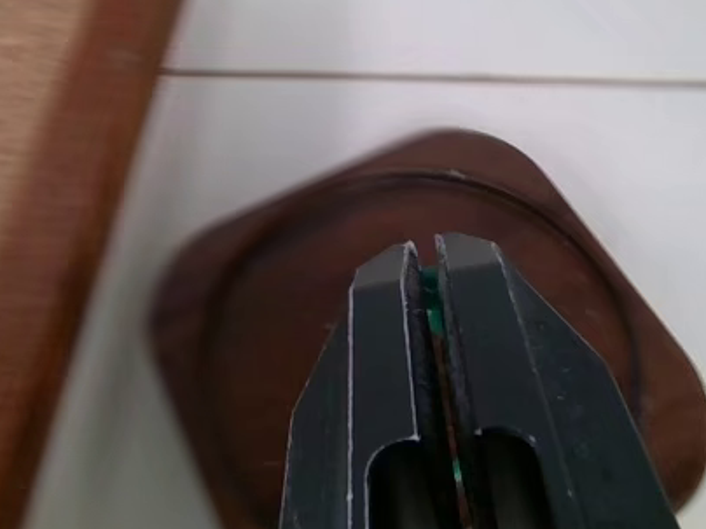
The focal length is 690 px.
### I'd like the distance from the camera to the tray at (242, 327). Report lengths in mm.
139 mm

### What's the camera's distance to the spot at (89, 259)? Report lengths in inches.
6 in

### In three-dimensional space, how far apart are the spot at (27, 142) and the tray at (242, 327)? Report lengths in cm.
6 cm

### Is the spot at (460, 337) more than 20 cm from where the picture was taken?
No

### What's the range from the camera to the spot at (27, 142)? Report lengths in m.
0.15 m

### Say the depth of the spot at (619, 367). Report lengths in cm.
14 cm

